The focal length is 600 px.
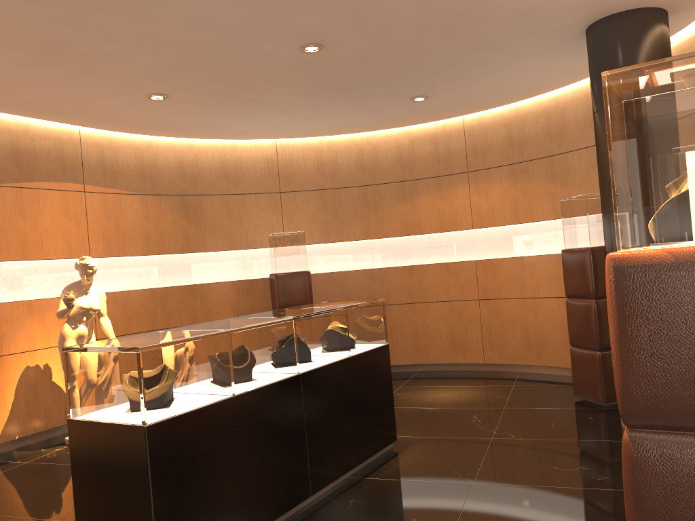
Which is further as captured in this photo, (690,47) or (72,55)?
(690,47)

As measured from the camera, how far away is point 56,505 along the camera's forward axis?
169 inches

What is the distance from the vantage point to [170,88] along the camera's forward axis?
561cm

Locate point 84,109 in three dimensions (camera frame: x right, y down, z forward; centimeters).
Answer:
(-264, -152, 605)

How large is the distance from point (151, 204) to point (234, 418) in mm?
4715

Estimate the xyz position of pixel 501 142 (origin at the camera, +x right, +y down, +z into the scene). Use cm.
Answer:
(192, -148, 753)

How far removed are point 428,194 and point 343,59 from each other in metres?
3.18

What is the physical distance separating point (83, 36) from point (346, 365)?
119 inches

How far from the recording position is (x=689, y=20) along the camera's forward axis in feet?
16.4

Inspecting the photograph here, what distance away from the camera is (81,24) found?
4094mm

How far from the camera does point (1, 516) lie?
415 centimetres

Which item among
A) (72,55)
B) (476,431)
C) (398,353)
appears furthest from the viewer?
(398,353)

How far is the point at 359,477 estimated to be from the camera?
4325 mm

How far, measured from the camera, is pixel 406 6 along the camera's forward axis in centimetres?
425

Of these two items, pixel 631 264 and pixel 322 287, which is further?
pixel 322 287

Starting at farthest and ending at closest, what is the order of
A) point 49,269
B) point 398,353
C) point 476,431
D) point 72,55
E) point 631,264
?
point 398,353
point 49,269
point 476,431
point 72,55
point 631,264

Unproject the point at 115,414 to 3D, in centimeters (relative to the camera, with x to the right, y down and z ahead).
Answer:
(-114, 75, 295)

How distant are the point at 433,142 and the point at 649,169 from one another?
258 inches

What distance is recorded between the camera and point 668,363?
1576mm

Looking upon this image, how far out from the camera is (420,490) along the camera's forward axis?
13.1 feet

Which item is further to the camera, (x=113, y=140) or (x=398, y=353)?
(x=398, y=353)

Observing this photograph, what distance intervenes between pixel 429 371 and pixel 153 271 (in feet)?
12.5

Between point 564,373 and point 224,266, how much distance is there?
4.46 m
